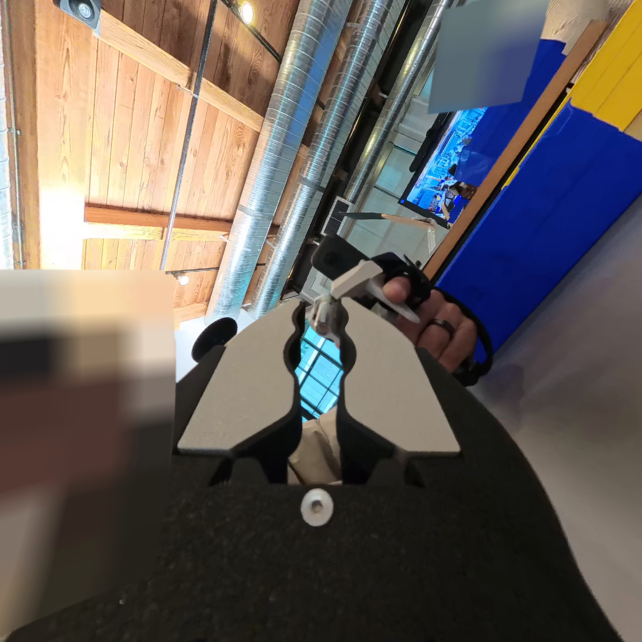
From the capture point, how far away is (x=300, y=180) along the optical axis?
341.0 cm

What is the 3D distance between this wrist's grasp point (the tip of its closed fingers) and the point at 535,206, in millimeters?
281

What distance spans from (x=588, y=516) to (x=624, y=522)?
15 millimetres

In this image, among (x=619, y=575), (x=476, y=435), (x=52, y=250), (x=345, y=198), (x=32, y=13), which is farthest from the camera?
(x=345, y=198)

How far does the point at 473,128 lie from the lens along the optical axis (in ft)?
10.510

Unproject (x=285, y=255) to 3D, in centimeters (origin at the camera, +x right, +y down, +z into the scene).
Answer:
(-50.1, -92.4, 382.9)

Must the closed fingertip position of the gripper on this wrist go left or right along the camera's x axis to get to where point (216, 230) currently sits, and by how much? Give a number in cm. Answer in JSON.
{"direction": "left", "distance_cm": 121.1}

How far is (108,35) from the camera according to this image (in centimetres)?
157.7

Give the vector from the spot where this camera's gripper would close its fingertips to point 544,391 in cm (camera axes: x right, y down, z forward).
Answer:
(16.4, 6.1, 5.3)

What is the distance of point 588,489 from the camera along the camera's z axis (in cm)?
12.3

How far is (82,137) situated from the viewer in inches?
60.67

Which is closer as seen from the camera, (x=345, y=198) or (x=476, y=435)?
(x=476, y=435)

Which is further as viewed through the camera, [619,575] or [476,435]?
[619,575]

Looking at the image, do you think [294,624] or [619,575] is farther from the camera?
[619,575]

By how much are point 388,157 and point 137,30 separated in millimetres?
4033

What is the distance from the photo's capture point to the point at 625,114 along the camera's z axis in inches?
16.67

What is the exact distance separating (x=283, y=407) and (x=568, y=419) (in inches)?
7.20

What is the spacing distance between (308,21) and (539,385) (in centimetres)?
329.6

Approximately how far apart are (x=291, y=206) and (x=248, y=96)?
3.831 feet

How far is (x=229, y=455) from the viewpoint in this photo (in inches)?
2.44

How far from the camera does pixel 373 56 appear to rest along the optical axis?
287.9 cm

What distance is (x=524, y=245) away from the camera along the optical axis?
0.290m

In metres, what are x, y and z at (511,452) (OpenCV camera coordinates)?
(0.044, 0.030, 0.062)

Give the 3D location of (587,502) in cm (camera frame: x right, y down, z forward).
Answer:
(11.9, 8.0, 12.0)

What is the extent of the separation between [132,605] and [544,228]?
1.250 ft

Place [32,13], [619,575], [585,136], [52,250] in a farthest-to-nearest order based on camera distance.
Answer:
[52,250] > [32,13] > [585,136] > [619,575]

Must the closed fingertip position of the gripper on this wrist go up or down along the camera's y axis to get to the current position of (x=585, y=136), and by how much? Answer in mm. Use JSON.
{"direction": "up", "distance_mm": 163}
